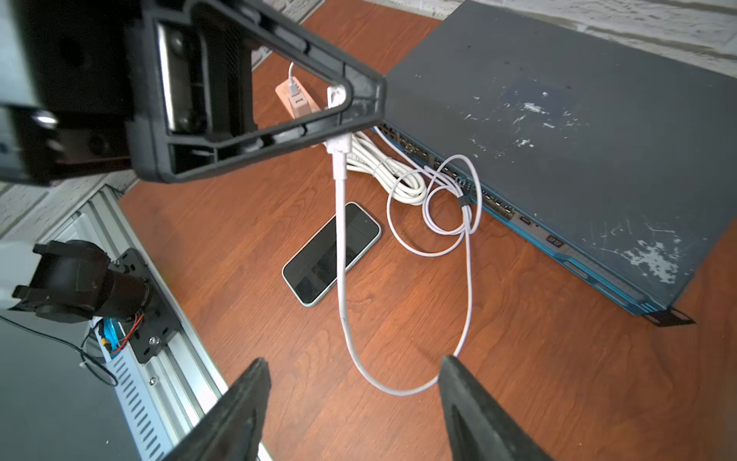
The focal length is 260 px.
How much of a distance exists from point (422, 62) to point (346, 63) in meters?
0.42

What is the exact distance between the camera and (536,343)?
28.7 cm

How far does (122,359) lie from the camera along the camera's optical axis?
389 millimetres

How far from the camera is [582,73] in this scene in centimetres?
36.1

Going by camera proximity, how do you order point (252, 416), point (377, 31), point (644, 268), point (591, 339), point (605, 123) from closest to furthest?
point (252, 416) → point (644, 268) → point (591, 339) → point (605, 123) → point (377, 31)

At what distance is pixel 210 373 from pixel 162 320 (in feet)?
0.38

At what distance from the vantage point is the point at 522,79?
1.250 ft

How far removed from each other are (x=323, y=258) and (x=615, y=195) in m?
0.36

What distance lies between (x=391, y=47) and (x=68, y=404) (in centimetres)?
79.3

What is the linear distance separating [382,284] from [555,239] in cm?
20.9

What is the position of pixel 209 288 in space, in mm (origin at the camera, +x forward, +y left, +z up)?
(407, 232, -90)

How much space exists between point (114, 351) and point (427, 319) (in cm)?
46.2

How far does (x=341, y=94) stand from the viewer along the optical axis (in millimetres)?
94

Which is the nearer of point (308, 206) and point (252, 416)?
point (252, 416)

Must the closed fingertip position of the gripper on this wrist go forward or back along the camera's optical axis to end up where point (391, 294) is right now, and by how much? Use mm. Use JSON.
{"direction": "forward", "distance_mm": 248}

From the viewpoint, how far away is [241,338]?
0.36 meters

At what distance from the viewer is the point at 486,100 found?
1.246 feet

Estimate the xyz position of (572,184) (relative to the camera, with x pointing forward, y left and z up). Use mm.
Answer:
(303, -254, 46)

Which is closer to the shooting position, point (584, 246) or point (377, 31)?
point (584, 246)

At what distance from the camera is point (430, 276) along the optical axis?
0.34 m

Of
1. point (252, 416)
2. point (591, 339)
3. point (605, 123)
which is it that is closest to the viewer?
point (252, 416)

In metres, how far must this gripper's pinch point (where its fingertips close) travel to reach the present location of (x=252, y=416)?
0.04

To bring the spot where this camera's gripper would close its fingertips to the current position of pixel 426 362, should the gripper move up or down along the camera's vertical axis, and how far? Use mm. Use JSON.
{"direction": "down", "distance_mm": 97}

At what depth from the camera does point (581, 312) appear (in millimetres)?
289

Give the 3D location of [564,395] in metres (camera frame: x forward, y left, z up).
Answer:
(0.265, -0.213, -0.161)

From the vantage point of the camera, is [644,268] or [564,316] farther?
[564,316]

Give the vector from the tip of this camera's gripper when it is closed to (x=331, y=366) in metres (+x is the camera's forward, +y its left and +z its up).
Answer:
(0.228, 0.032, -0.113)
